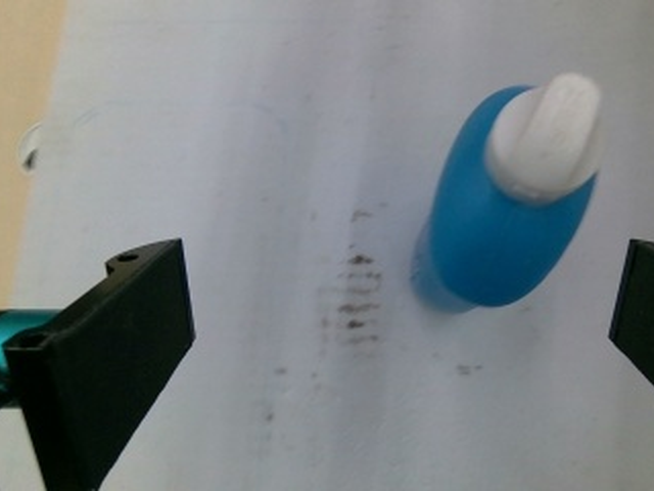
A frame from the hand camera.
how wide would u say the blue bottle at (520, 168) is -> Best guess: 4.9 cm.
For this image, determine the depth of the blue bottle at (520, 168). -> 12.9 cm or so.
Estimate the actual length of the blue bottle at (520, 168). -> Estimated 8.4 cm.
